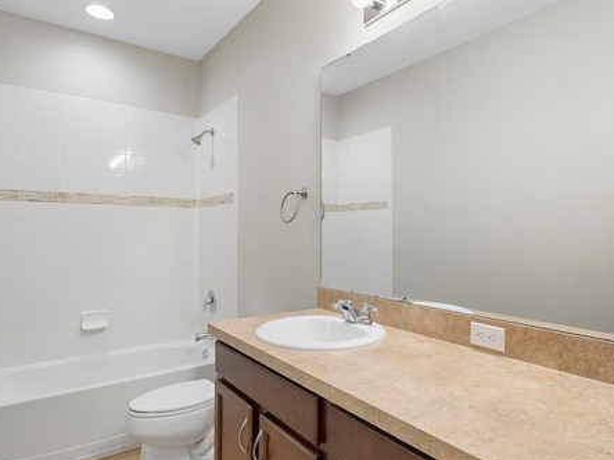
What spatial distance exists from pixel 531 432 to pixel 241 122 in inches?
96.5

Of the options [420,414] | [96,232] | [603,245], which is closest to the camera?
[420,414]

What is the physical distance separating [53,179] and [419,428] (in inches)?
117

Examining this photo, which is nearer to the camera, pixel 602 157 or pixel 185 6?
pixel 602 157

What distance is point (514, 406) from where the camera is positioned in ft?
2.86

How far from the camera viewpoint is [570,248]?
1.13 m

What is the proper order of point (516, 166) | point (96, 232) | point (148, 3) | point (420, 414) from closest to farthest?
1. point (420, 414)
2. point (516, 166)
3. point (148, 3)
4. point (96, 232)

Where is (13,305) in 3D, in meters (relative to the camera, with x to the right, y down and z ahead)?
(-1.87, 0.48, 2.80)

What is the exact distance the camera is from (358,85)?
183cm

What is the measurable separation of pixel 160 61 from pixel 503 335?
10.4 feet

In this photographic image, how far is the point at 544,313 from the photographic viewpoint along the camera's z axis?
1.17 metres

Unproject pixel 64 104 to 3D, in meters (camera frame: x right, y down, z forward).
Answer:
(-1.65, -0.86, 2.97)

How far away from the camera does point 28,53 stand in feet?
9.36

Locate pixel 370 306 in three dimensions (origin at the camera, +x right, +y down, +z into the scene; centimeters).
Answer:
(27, 32, 173)

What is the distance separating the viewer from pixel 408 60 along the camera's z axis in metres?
1.61

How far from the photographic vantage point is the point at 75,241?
301 centimetres

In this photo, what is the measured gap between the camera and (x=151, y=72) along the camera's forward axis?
329cm

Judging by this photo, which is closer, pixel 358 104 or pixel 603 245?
pixel 603 245

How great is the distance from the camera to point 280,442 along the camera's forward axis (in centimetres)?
125

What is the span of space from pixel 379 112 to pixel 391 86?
0.40ft

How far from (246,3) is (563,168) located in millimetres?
2181

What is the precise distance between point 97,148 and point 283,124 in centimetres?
156

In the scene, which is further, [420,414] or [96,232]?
[96,232]
